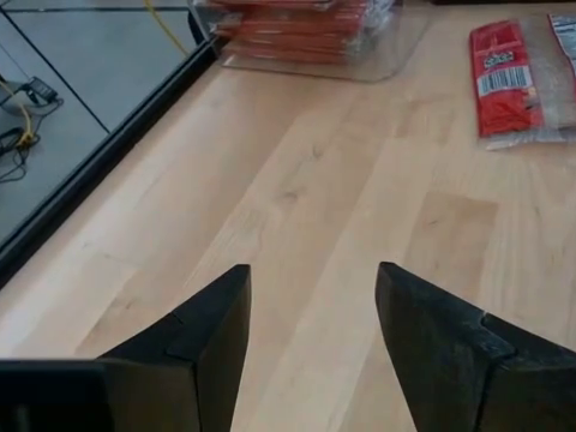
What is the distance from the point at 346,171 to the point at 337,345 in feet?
0.475

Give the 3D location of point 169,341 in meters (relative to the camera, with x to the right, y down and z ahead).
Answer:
(-0.020, 0.021, 0.064)

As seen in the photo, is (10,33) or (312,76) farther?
(10,33)

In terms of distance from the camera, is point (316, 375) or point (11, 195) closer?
point (316, 375)

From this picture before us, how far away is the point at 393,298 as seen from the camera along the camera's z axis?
0.305 ft

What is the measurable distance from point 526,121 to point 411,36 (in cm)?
18.2

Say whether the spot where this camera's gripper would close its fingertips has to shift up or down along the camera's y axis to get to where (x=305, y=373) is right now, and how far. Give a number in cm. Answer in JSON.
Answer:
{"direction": "down", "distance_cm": 7.2}

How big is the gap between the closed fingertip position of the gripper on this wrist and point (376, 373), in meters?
0.134

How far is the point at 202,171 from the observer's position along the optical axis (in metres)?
0.362

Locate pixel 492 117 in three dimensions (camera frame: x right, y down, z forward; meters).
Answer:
(0.159, -0.077, 0.305)

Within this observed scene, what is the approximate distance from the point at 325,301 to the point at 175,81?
325 millimetres

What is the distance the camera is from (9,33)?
3013 millimetres

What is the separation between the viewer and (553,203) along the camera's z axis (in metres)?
0.259

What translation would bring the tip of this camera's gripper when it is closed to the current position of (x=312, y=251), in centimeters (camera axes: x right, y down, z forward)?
(0.9, 0.5, 16.9)

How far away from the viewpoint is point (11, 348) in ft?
0.926

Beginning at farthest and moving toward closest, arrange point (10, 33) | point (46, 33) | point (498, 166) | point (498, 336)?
point (46, 33) > point (10, 33) > point (498, 166) > point (498, 336)

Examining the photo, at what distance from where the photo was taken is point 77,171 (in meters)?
0.378

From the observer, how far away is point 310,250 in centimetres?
27.9

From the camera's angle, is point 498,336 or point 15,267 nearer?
point 498,336

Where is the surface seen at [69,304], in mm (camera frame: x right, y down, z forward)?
(-171, 69, 297)

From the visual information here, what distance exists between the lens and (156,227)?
329 mm

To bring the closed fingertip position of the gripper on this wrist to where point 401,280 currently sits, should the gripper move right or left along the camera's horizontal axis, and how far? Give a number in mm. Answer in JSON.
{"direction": "right", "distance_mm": 19}

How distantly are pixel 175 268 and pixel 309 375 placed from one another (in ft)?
0.435

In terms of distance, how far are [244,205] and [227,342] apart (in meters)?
0.248

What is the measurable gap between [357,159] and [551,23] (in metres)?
0.229

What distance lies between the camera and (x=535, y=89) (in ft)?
1.004

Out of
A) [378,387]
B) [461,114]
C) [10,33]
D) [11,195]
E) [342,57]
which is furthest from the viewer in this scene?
[10,33]
